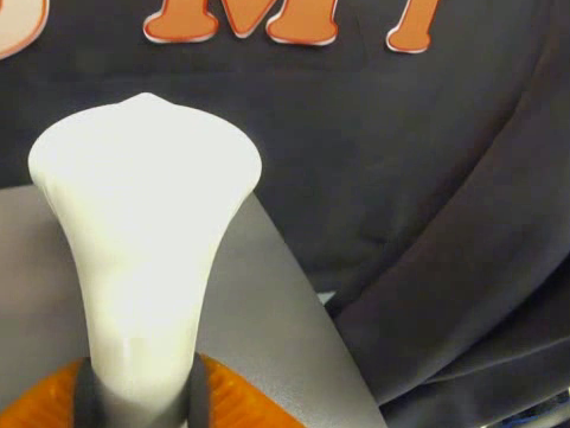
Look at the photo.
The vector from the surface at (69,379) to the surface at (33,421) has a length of 2.9 centimeters.
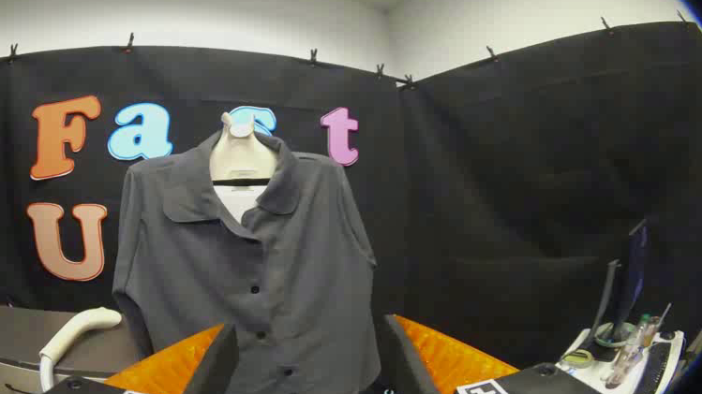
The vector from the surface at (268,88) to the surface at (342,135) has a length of 40.8 centimeters.
